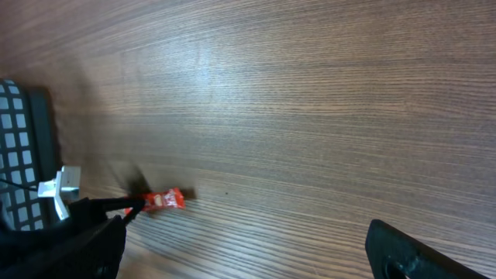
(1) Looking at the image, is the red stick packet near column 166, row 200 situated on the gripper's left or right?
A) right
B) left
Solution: B
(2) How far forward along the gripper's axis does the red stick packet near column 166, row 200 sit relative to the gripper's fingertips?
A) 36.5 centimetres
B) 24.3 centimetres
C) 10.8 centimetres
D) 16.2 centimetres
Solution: B
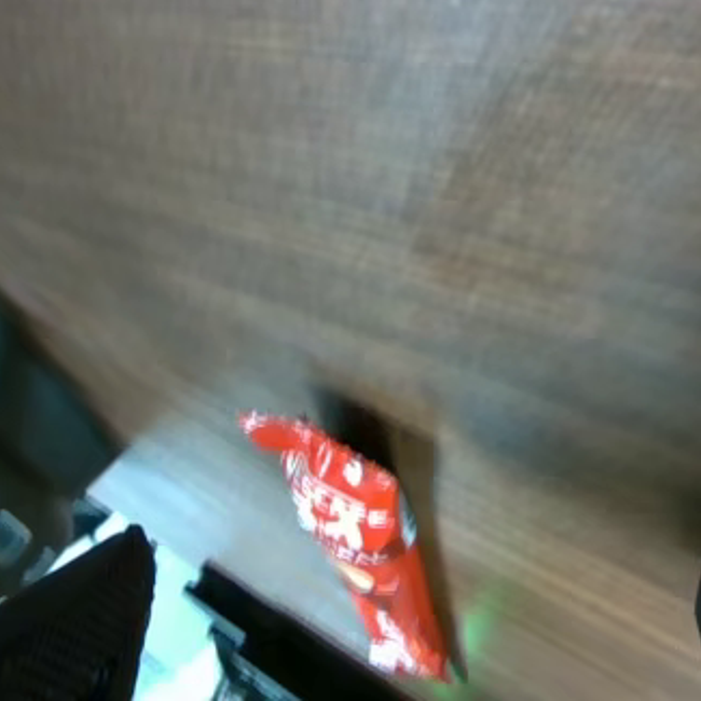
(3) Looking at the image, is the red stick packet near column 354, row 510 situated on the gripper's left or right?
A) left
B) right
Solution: A
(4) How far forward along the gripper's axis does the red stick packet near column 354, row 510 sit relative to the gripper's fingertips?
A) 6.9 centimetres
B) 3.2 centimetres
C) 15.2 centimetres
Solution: B
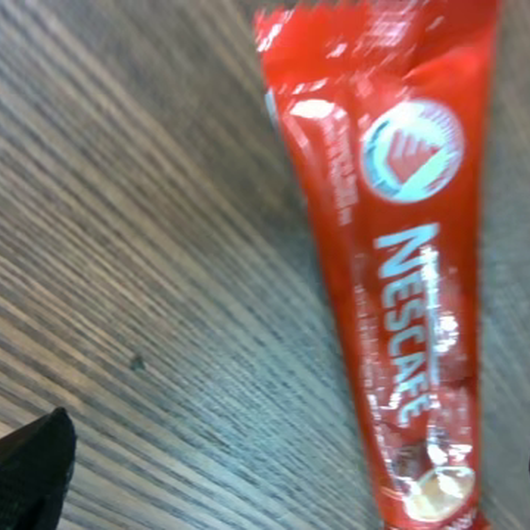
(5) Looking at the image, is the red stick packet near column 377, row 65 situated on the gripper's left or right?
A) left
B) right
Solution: B
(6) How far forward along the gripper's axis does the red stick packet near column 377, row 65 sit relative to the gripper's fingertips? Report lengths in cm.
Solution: 0.6 centimetres
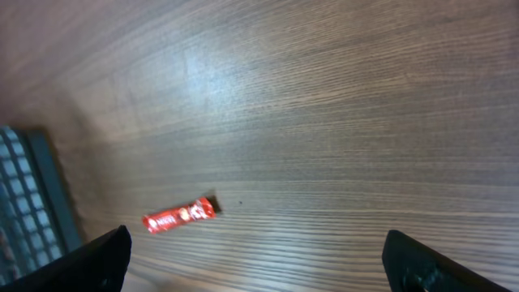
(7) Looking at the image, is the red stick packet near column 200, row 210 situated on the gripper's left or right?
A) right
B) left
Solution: B
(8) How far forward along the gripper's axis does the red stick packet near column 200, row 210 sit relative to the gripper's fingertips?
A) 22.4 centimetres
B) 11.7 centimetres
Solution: A
